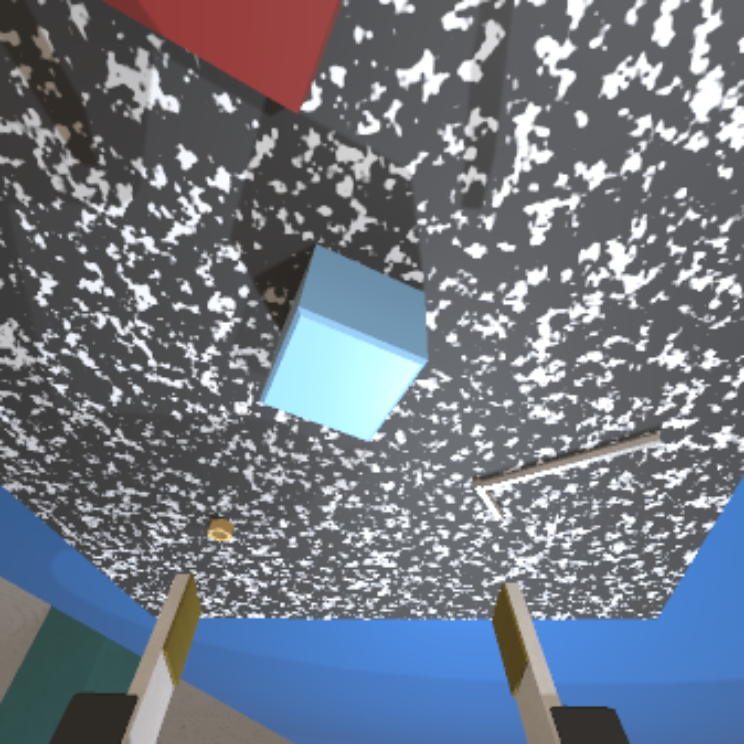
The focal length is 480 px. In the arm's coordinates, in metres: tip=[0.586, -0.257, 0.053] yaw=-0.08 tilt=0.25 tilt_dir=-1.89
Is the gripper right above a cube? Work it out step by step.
Cube: pixel (347, 347)
Where the gripper would land: (365, 393)
Error right in the picture ≈ -0.004 m
Error up in the picture ≈ 0.052 m
Picture right, in the arm's axes = (cos(yaw), sin(yaw)) = (cos(-0.08), sin(-0.08)) = (0.997, -0.080)
Picture up, in the arm's axes = (-sin(yaw), cos(yaw)) = (0.080, 0.997)
Move = error right × picture right + error up × picture up = -0.004 × (0.997, -0.080) + 0.052 × (0.080, 0.997) = (0.000, 0.052) m
New position = tip + move = (0.586, -0.257) + (0.000, 0.052) = (0.586, -0.205) m
Distance to move = √(0.000² + 0.052²) = 0.052 m
Lined up (within 0.02 m)? 0.052 ≥ 0.02, so no
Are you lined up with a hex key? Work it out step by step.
Hex key: pixel (557, 466)
Where the gripper would land: (365, 393)
Error right in the picture ≈ 0.087 m
Error up in the picture ≈ -0.031 m
Picture right, in the arm's axes = (cos(yaw), sin(yaw)) = (cos(-0.08), sin(-0.08)) = (0.997, -0.080)
Picture up, in the arm's axes = (-sin(yaw), cos(yaw)) = (0.080, 0.997)
Move = error right × picture right + error up × picture up = 0.087 × (0.997, -0.080) + (-0.031) × (0.080, 0.997) = (0.084, -0.038) m
New position = tip + move = (0.586, -0.257) + (0.084, -0.038) = (0.670, -0.295) m
Distance to move = √(0.084² + (-0.038)²) = 0.092 m
Lined up (within 0.02 m)? 0.092 ≥ 0.02, so no
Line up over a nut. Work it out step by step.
Nut: pixel (221, 530)
Where the gripper would land: (365, 393)
Error right in the picture ≈ -0.076 m
Error up in the picture ≈ -0.105 m
Picture right, in the arm's axes = (cos(yaw), sin(yaw)) = (cos(-0.08), sin(-0.08)) = (0.997, -0.080)
Picture up, in the arm's axes = (-sin(yaw), cos(yaw)) = (0.080, 0.997)
Move = error right × picture right + error up × picture up = -0.076 × (0.997, -0.080) + (-0.105) × (0.080, 0.997) = (-0.084, -0.099) m
New position = tip + move = (0.586, -0.257) + (-0.084, -0.099) = (0.502, -0.356) m
Distance to move = √((-0.084)² + (-0.099)²) = 0.130 m
Lined up already (within 0.02 m)? 0.130 ≥ 0.02, so no
